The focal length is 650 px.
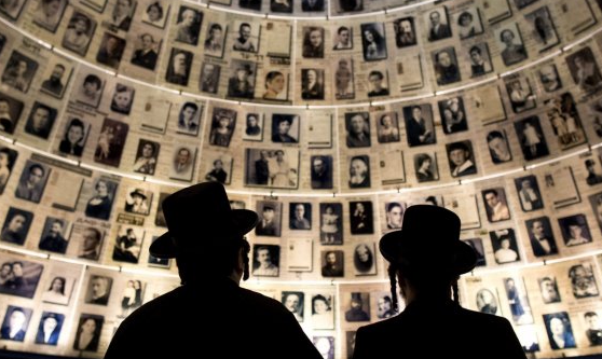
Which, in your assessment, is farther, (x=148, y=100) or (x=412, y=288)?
(x=148, y=100)

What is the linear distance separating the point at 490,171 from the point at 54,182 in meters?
9.38

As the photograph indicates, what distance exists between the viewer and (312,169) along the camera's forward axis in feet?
51.5

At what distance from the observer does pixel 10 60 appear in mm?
13307

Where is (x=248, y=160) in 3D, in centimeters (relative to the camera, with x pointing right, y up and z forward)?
(-124, 46, 1556)

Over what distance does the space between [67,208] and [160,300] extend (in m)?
12.1

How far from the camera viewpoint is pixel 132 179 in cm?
1468

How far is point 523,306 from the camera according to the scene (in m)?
13.7

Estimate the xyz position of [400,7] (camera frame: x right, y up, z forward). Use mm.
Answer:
(2367, 4086, 15487)

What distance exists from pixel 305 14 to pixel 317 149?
3293 millimetres

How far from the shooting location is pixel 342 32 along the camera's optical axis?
1586 centimetres

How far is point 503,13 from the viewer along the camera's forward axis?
14281mm

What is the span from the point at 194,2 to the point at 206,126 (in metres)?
2.91

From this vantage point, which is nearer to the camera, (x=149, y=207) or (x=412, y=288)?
(x=412, y=288)

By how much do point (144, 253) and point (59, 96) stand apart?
12.6 feet

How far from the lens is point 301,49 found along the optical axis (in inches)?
626

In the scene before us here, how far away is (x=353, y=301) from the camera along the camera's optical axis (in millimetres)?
15220

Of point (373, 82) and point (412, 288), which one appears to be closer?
point (412, 288)

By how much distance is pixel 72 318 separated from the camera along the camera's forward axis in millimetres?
13747

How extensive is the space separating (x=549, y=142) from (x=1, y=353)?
11.5 meters

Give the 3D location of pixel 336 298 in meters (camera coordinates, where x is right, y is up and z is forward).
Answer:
(0.82, -2.78, 15.27)
